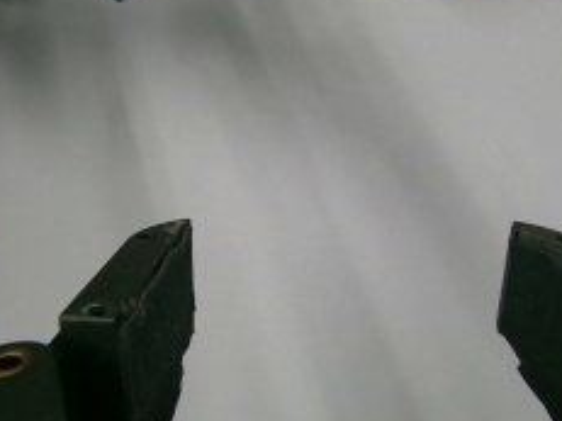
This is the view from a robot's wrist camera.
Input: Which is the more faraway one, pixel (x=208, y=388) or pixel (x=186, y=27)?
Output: Pixel (x=186, y=27)
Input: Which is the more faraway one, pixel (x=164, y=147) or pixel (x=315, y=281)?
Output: Pixel (x=164, y=147)
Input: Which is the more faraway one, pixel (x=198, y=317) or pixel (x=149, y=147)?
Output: Pixel (x=149, y=147)
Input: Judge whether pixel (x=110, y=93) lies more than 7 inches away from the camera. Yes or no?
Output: Yes
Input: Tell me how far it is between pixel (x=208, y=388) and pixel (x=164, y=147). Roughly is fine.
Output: 5 inches
